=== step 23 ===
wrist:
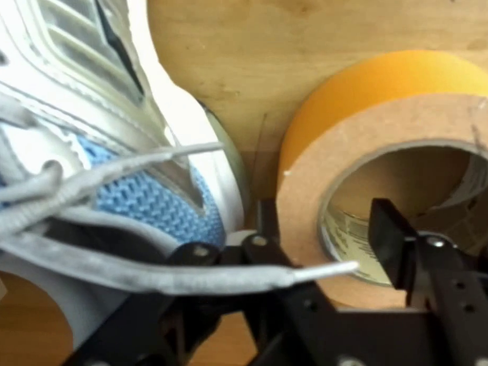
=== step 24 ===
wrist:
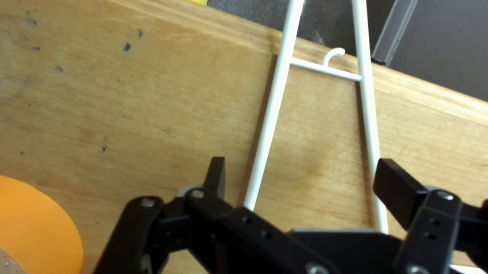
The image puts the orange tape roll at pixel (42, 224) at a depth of 0.18 m.
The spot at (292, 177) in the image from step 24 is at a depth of 0.20 m.
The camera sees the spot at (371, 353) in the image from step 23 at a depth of 0.07 m.
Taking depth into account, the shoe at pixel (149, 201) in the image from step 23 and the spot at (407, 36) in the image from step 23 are 0.13 m apart.
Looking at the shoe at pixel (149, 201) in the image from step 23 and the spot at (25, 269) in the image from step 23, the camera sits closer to the shoe at pixel (149, 201) in the image from step 23.
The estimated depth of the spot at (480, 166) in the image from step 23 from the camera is 0.18 m.
